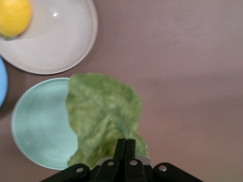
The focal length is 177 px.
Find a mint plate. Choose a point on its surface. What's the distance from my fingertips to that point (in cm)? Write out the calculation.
Where the fingertips would meet: pixel (126, 147), depth: about 16.4 cm
Mint plate: pixel (39, 124), depth: about 36.0 cm
Ahead = object depth - fingertip depth = 36.0 - 16.4 = 19.6 cm
Right of the fingertips: about -19.2 cm
Down from the fingertips: about 2.4 cm
Straight-line distance = sqrt(ahead^2 + right^2 + down^2) = sqrt(19.6^2 + (-19.2)^2 + 2.4^2) = 27.5 cm
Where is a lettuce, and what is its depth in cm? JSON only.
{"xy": [102, 115], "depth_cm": 16.0}
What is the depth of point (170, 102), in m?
0.407
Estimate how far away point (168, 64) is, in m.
0.395
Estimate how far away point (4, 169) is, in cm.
37.1
